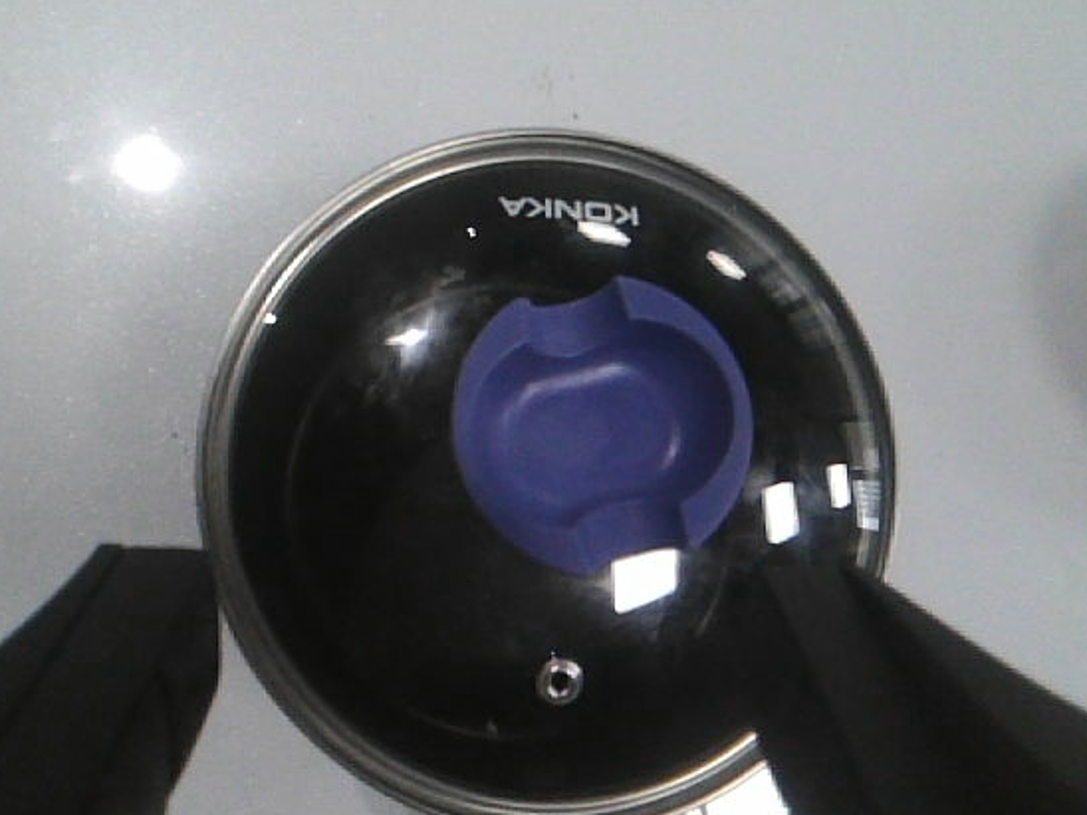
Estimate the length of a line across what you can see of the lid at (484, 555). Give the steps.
Real size ≈ 17.3 cm
Edges: (351, 766), (719, 185)
Size in pixels = √((719 - 351)² + (766 - 185)²) = 688 px
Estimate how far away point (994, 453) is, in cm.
34.5
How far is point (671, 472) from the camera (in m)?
0.20
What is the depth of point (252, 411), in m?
0.24
